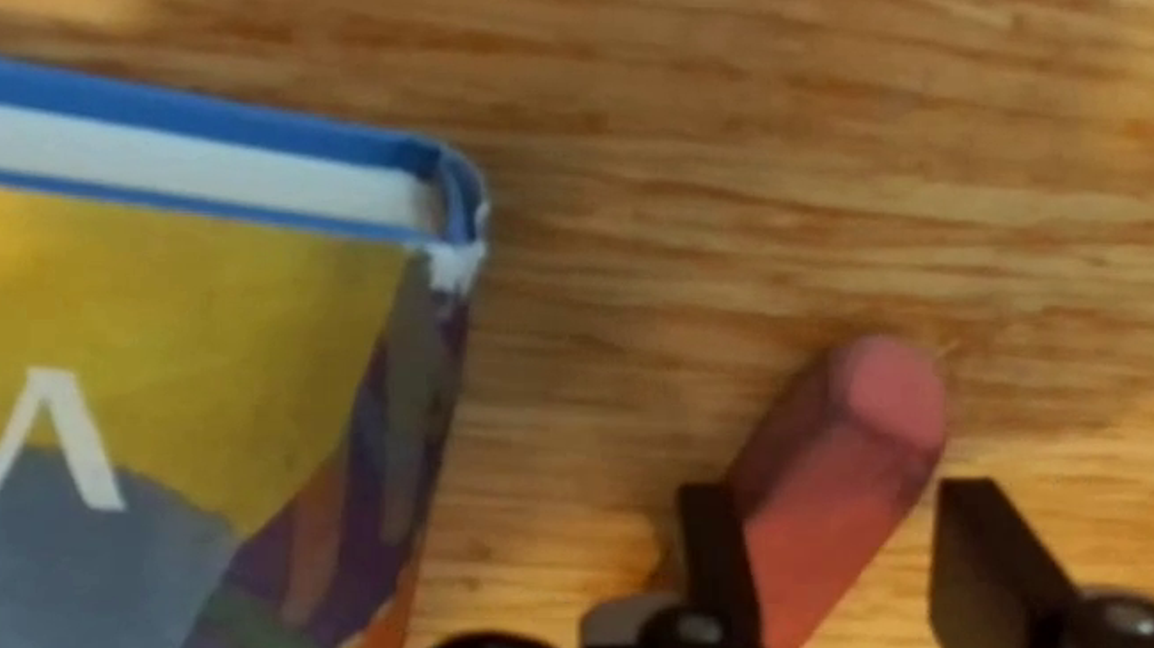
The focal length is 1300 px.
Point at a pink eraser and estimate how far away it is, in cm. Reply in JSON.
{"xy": [835, 466], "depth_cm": 16.5}
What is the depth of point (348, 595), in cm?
13.8
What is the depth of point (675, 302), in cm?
16.3
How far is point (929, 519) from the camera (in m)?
0.190
